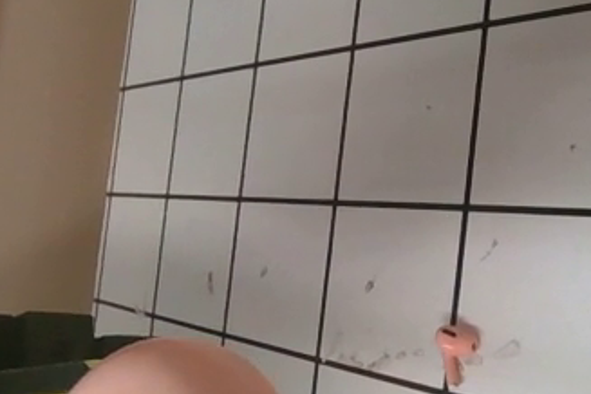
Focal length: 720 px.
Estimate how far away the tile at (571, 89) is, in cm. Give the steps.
Actual size ≈ 9.3 cm
Edges: (562, 204), (577, 15)
Size in the image = √((577 − 562)² + (204 − 15)²) = 190 px
Distance from the camera = focal length × actual size ÷ size in the image = 720 × 9.3 ÷ 190 = 35.2 cm
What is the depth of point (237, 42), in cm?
54.9
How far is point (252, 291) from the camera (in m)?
0.506
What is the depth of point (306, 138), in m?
0.482
